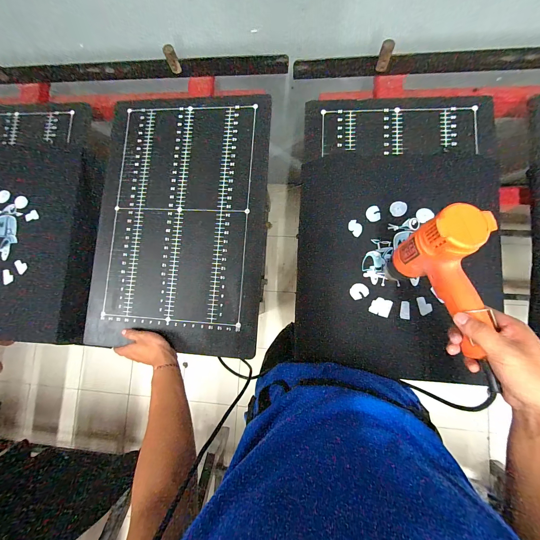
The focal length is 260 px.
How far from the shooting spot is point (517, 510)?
0.928ft

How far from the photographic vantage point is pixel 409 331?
0.516 m

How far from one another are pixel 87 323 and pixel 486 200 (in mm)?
925

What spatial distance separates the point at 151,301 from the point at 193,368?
3.376 feet

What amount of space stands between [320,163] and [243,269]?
295mm

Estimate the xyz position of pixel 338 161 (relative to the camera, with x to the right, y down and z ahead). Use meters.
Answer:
(0.152, -0.242, 0.572)

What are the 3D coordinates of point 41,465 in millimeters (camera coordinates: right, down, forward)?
(-908, 777, 1023)

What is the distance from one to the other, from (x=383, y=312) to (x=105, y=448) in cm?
200.2

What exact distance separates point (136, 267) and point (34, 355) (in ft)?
5.538

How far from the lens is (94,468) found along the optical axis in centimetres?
116.8

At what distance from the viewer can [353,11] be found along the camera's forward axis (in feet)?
2.036

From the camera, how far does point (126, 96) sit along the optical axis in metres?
0.786

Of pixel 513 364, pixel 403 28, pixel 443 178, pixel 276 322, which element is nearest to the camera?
pixel 513 364

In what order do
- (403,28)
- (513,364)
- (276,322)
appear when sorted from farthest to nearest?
(276,322) → (403,28) → (513,364)

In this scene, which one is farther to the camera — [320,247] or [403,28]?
[403,28]

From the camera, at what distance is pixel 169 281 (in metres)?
0.582

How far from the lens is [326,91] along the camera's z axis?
2.735ft

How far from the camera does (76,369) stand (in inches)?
64.55

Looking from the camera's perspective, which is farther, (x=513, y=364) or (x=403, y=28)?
(x=403, y=28)

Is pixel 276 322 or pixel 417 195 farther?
pixel 276 322

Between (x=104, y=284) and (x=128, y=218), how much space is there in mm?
165

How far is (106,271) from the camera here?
0.611 meters

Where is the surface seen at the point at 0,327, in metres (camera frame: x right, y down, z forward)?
(-1.118, 0.239, 1.064)
